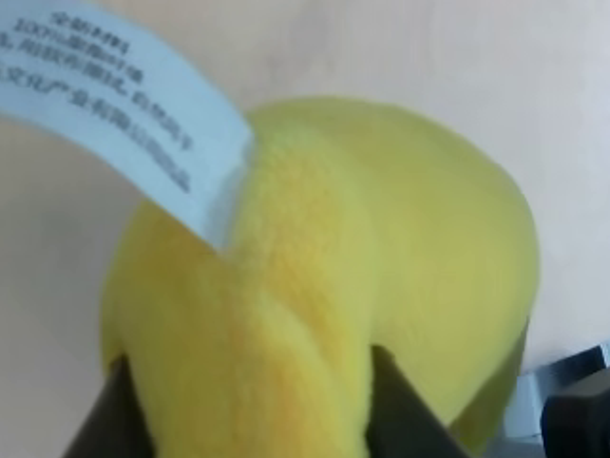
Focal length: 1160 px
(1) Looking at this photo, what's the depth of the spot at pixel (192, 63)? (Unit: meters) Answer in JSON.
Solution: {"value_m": 0.454}
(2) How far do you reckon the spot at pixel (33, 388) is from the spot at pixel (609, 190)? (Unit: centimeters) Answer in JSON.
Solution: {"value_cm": 39.7}
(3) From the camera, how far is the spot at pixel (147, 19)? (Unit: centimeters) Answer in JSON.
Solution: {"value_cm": 43.9}
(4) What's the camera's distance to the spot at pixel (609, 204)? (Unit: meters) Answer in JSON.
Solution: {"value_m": 0.682}
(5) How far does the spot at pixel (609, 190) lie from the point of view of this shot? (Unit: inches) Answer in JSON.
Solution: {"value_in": 26.8}
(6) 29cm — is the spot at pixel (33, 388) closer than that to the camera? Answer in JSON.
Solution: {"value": false}
